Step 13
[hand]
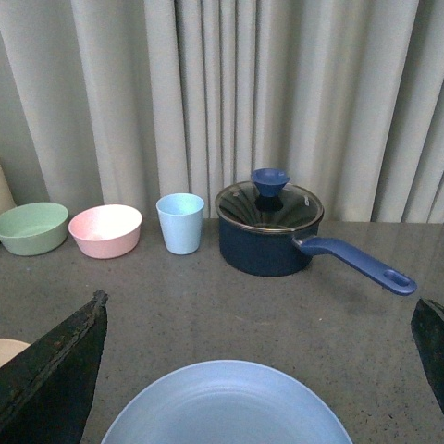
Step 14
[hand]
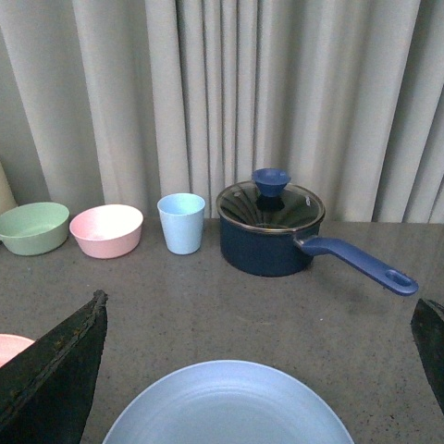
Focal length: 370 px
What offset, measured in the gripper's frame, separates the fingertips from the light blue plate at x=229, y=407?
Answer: left: 0.3 inches; down: 10.7 inches; forward: 6.0 inches
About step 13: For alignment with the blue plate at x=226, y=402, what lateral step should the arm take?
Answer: left: 0.3 inches
